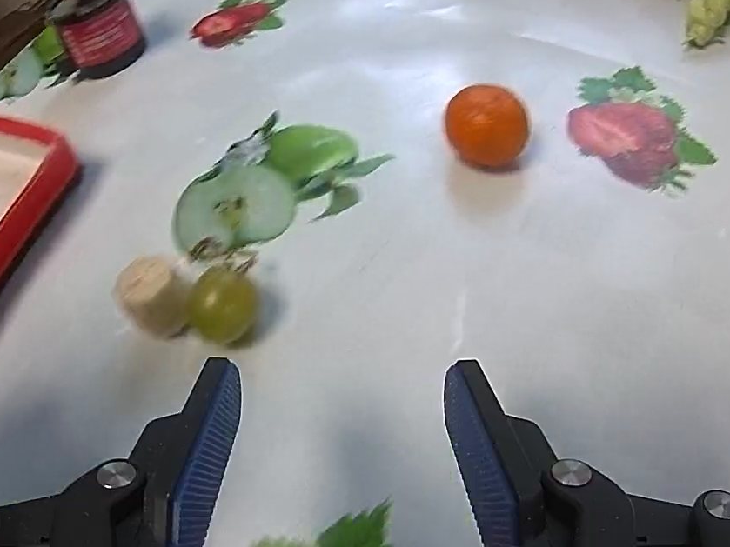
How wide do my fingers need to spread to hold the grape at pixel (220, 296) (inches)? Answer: My estimate is 1.0 in.
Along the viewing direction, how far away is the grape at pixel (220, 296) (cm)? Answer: Roughly 18.3 cm.
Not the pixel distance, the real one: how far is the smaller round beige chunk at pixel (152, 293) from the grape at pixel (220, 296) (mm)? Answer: Somewhere around 25 mm.
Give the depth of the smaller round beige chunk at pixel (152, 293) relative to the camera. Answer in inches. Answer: 7.1 in, roughly.
